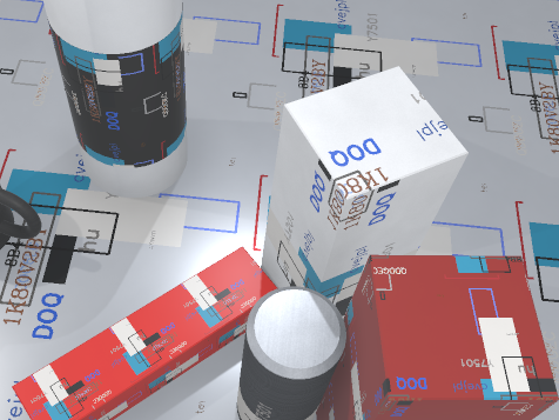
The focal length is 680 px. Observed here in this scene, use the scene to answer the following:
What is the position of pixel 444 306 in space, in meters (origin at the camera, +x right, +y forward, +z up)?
(0.073, 0.307, -0.043)

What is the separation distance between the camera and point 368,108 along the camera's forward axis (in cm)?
36.4

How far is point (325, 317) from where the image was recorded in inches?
14.15

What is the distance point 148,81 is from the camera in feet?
1.49

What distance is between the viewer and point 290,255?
1.424ft

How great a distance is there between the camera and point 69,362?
1.408ft

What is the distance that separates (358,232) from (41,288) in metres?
0.26

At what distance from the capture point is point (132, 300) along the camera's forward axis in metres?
0.50

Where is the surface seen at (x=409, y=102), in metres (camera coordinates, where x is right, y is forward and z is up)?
(0.068, 0.369, 0.056)

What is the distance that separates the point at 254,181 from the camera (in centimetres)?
57.1

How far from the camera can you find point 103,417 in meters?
0.43
